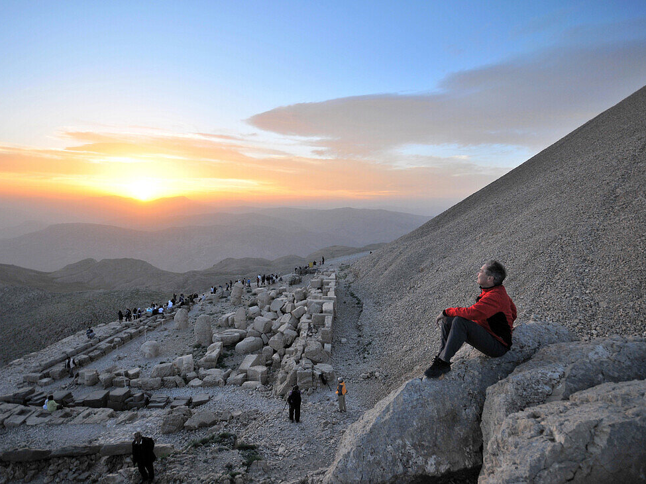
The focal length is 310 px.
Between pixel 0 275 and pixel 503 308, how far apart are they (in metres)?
54.1

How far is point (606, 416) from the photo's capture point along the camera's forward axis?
287 centimetres

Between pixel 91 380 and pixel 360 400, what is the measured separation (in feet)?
36.5

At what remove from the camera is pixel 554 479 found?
279 cm

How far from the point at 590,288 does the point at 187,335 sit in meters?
17.9

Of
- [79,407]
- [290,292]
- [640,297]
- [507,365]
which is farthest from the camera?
[290,292]

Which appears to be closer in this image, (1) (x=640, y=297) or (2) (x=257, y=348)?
(1) (x=640, y=297)

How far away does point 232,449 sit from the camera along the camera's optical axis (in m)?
7.39

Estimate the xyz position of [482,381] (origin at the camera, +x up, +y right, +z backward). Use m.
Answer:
(-1.88, 2.14, -4.26)

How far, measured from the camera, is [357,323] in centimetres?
1610

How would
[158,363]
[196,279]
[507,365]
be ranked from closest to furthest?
[507,365] < [158,363] < [196,279]

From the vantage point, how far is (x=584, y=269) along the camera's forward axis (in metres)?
9.51

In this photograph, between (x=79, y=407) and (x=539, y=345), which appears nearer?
(x=539, y=345)

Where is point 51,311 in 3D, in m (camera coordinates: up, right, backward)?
(-5.20, -20.26, -23.09)

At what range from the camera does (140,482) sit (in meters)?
6.74

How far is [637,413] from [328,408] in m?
7.55

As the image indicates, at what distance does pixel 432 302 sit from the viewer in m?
14.1

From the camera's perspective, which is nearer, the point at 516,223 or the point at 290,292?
the point at 516,223

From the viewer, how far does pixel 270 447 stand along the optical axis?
7.46 metres

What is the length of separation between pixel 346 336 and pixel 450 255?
25.9 feet

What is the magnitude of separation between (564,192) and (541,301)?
9.76 meters

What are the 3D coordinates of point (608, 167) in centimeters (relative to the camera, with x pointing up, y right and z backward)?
(352, 1344, -1493)

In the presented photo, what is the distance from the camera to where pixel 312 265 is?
33112 mm
